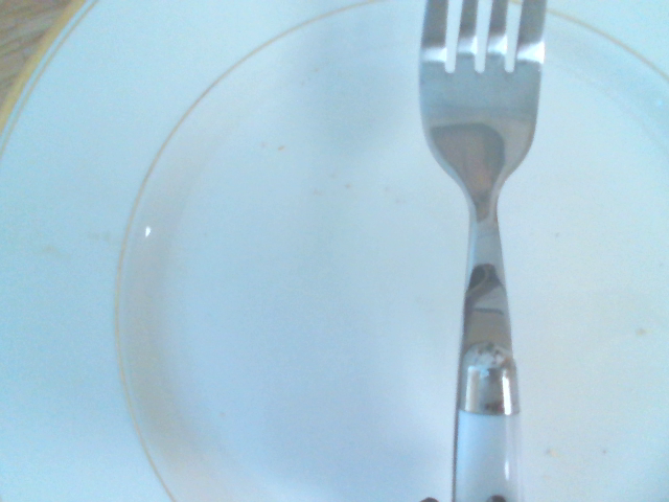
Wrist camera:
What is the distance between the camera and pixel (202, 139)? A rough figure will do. About 19 centimetres from the camera.
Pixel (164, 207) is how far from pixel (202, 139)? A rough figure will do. ~2 centimetres
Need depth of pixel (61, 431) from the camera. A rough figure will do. Maybe 17 centimetres.
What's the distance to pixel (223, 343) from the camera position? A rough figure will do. Its depth is about 18 centimetres.
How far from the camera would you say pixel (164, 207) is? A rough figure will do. I'd say 19 centimetres.
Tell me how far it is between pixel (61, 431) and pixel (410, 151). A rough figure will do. Around 12 centimetres.
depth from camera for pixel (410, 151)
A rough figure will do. I'd estimate 18 centimetres.
